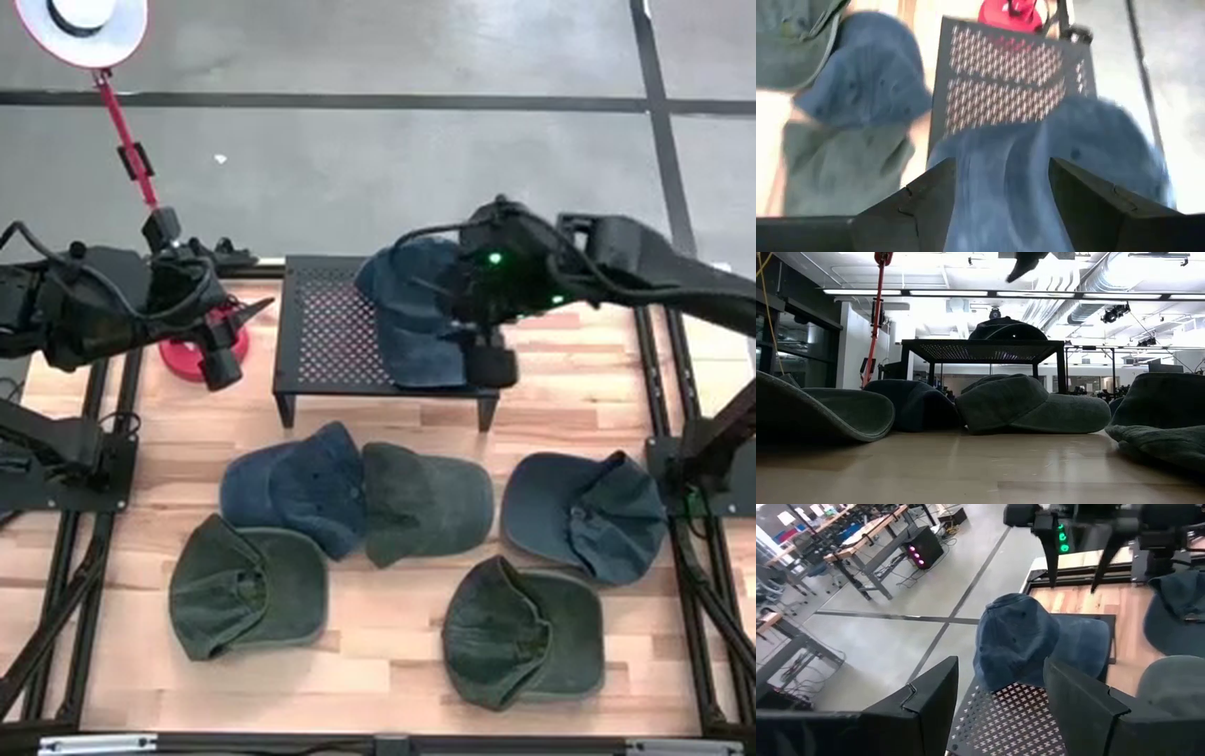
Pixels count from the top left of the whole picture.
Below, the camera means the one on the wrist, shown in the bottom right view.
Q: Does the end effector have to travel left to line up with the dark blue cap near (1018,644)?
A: No
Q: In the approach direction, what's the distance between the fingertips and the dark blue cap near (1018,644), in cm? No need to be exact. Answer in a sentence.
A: Along the tool axis, the dark blue cap near (1018,644) sits beyond the tool tip by 27 cm.
